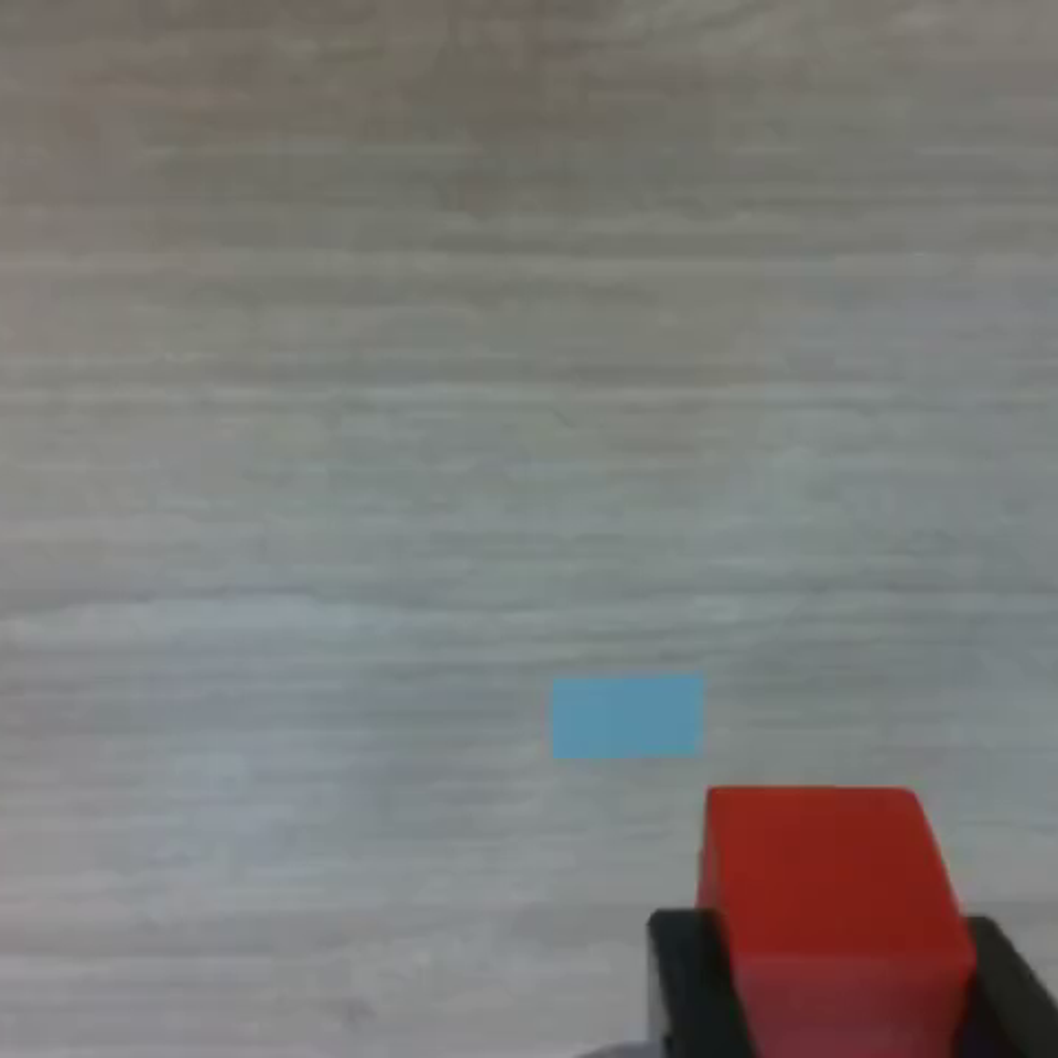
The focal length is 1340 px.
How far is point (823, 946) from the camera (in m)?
0.136
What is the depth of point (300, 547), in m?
0.222
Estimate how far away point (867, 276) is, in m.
0.201
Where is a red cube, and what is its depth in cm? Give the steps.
Position in the image: (825, 880)
Edges: (721, 922), (964, 922)
Span in pixels = 964 - 721 = 243 px
Real span ≈ 2.5 cm
Depth = focal length · real span / span in pixels = 1340 · 2.5 / 243 = 13.8 cm
